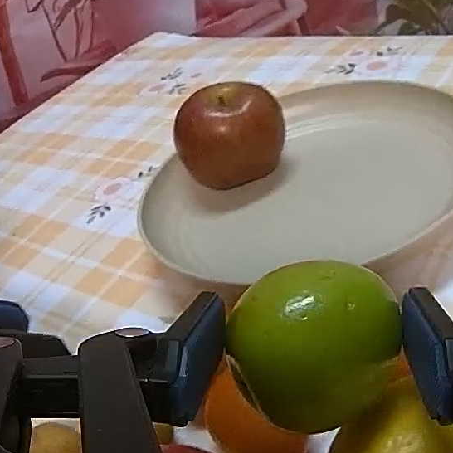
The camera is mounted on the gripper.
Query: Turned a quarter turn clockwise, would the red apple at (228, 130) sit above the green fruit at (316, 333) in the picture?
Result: yes
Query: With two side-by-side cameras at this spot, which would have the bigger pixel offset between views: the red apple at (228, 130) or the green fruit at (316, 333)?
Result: the green fruit
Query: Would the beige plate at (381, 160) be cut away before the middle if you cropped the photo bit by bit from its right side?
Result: yes
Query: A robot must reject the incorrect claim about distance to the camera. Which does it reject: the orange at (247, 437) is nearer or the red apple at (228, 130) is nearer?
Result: the red apple is nearer
